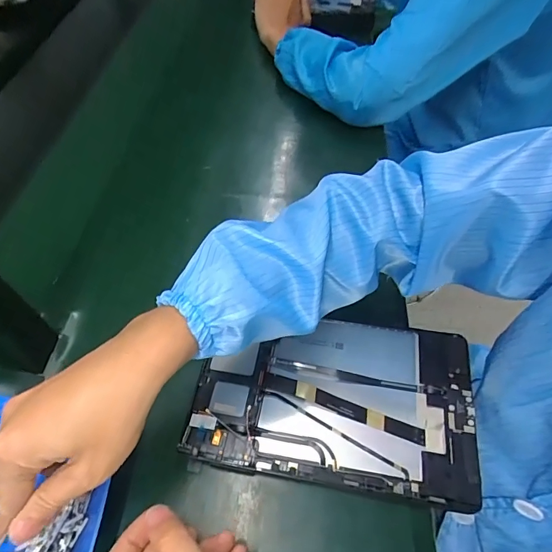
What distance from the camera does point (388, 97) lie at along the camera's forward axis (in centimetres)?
57.0

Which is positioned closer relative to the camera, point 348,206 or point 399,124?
point 348,206

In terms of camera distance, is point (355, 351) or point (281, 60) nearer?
point (355, 351)

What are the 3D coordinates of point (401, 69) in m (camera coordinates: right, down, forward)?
(0.166, -0.273, 0.541)

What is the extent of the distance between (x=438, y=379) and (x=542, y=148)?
20.8 centimetres

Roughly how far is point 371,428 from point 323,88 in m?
0.47

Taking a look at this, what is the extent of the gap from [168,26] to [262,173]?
1024 mm

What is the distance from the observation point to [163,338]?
256 mm

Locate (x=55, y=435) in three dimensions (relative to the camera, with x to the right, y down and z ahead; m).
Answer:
(-0.124, 0.090, 0.229)

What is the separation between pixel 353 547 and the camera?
0.31 metres

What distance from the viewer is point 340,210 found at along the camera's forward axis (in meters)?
0.32

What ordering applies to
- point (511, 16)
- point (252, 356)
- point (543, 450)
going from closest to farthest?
point (543, 450), point (252, 356), point (511, 16)

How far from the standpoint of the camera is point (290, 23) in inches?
27.71

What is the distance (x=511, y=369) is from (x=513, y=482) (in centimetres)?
9.1

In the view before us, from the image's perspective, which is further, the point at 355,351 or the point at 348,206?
the point at 355,351

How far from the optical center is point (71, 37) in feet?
4.46

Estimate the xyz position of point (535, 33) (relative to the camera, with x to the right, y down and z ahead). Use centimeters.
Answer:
(38.1, -35.7, 59.9)

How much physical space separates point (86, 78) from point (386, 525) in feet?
5.38

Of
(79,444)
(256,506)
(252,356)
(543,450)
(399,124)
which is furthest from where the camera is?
(399,124)

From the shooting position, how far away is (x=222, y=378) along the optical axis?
373 mm

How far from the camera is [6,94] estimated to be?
135.2 centimetres

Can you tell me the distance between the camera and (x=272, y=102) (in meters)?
0.71

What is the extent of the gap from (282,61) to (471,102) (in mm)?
319
